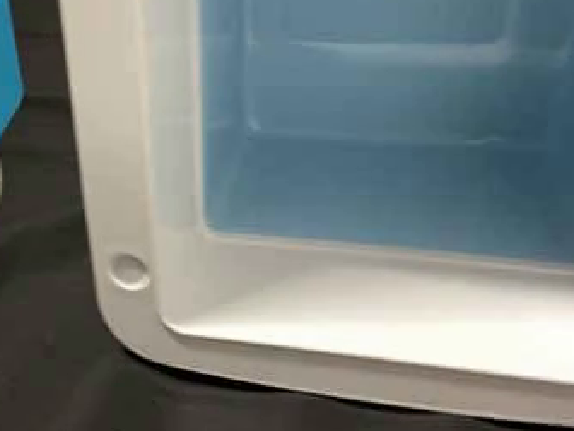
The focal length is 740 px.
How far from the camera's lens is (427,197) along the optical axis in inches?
17.47

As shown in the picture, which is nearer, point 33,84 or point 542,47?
point 542,47

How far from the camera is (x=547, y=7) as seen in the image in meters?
0.450

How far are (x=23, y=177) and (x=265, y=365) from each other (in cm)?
26.2

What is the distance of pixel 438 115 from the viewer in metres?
0.492

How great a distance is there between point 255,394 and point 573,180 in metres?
0.225

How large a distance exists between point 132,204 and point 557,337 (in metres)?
0.193

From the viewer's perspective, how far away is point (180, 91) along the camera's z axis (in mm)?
337

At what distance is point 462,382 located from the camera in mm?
335

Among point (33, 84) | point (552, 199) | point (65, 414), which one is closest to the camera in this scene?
point (65, 414)

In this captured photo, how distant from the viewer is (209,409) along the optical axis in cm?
33.5

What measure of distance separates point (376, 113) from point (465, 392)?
0.694ft

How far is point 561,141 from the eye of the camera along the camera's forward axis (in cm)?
47.2

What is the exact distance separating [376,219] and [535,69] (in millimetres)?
144

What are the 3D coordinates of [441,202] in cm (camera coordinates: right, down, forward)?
(8.6, -0.8, 43.9)

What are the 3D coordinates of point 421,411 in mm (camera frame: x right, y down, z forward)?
(56, 83, 343)

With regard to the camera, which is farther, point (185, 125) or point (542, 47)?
point (542, 47)

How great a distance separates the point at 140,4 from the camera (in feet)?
0.887

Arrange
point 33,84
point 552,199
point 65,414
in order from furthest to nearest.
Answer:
1. point 33,84
2. point 552,199
3. point 65,414

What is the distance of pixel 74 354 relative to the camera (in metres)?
0.361

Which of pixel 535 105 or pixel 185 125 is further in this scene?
pixel 535 105

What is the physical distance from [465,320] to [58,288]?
21.0 centimetres

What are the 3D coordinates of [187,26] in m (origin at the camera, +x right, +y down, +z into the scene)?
(-0.046, -0.088, 0.336)
